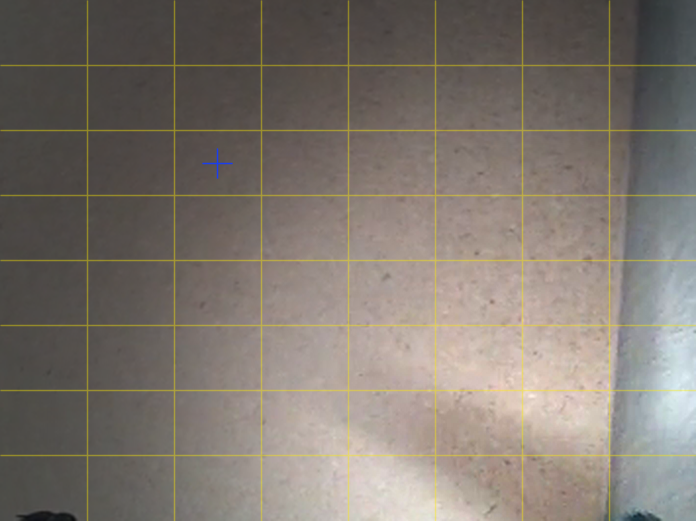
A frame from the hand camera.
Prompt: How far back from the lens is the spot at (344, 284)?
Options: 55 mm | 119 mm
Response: 119 mm

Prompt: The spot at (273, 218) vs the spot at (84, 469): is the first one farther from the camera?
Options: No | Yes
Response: No

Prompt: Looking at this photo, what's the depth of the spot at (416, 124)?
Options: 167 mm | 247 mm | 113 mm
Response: 113 mm

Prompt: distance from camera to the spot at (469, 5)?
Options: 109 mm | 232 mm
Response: 109 mm

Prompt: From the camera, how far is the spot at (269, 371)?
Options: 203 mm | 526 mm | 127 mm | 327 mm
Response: 127 mm

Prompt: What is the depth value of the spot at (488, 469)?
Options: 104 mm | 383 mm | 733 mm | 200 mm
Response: 104 mm

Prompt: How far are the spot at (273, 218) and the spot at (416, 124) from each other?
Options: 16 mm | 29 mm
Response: 29 mm

